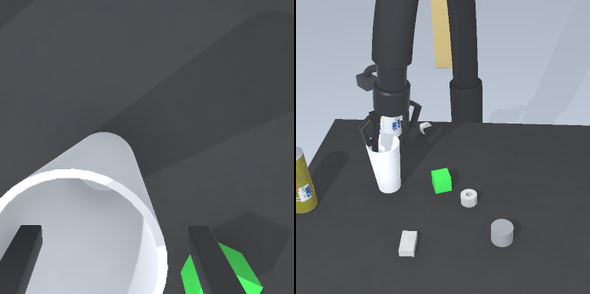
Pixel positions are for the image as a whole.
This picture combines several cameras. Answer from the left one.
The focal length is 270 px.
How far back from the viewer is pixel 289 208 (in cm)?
22.4

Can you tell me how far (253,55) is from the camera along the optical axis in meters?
0.194

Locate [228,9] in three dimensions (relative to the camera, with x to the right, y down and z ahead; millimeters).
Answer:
(57, -97, 184)

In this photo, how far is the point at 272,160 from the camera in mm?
214

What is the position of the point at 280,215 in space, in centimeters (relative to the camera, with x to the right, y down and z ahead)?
(9.5, 4.6, 22.5)

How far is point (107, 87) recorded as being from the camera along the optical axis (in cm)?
19.4

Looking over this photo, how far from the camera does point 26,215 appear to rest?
128 mm

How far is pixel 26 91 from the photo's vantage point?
0.626ft

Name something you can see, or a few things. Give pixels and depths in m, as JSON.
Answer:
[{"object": "cup", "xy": [83, 246], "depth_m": 0.153}]

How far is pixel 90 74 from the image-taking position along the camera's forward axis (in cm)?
19.0

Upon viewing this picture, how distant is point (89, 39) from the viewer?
18.4cm
